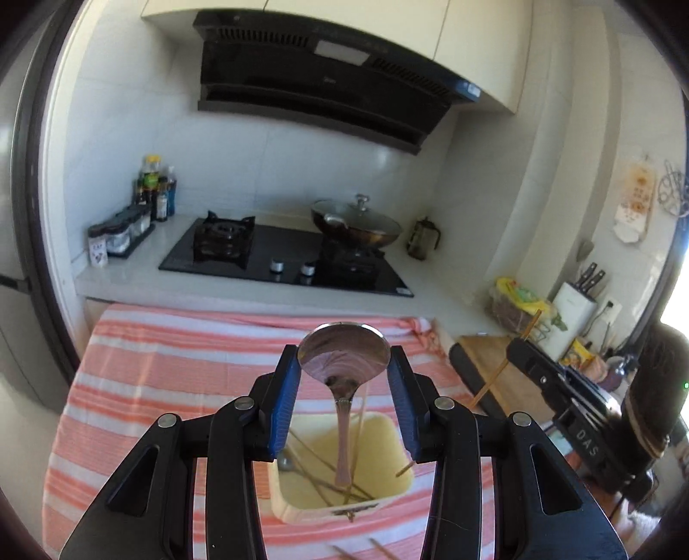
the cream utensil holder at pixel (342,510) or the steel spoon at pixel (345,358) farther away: The cream utensil holder.
